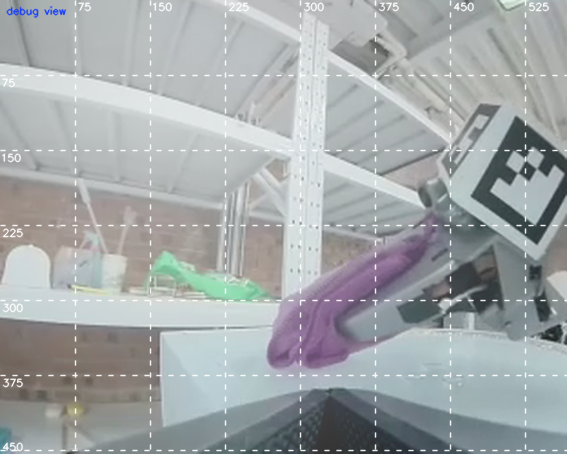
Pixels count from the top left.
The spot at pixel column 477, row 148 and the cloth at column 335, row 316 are 15 cm apart.
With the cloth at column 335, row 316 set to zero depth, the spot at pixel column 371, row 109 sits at 96 cm.
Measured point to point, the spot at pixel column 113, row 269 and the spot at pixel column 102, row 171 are 45 cm apart.
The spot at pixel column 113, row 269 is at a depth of 72 cm.
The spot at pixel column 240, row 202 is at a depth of 126 cm.
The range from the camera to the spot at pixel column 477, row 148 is 12 cm.
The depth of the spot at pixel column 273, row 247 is 140 cm.
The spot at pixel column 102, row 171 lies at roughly 96 cm from the camera.
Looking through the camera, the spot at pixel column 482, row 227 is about 13 cm away.
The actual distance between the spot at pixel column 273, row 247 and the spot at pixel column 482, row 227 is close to 128 cm.
